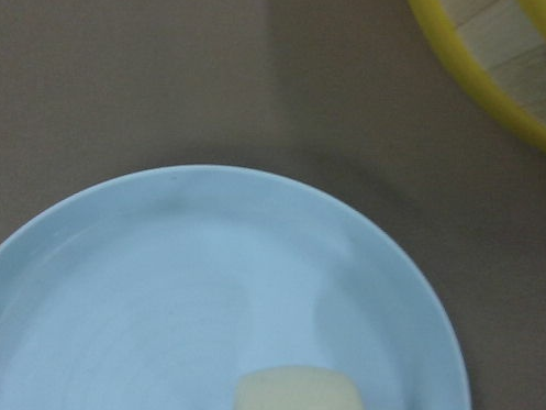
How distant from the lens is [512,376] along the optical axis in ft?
0.646

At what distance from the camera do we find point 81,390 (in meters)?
0.178

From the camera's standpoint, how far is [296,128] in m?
0.187

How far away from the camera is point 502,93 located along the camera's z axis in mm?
174

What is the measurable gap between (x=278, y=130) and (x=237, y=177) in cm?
3.1

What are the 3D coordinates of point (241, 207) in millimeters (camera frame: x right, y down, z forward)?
(-11, 1, 175)

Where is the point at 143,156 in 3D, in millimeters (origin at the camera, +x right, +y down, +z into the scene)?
(-47, -17, 182)

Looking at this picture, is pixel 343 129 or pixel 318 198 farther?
pixel 343 129

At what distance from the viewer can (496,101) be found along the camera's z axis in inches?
7.08

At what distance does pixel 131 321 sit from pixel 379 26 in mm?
139

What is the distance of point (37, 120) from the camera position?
179mm

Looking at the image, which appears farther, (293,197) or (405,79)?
(405,79)

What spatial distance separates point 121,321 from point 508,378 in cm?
14.7

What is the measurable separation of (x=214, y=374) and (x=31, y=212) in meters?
0.088

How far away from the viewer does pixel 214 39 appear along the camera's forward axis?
18.3 centimetres

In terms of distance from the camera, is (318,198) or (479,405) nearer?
(318,198)

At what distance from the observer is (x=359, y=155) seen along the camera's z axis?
0.621 ft

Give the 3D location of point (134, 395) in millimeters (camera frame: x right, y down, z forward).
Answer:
(-50, 68, 181)

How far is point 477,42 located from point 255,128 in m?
0.078

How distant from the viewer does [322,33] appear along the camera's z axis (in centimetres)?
18.7

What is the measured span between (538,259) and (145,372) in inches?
6.00
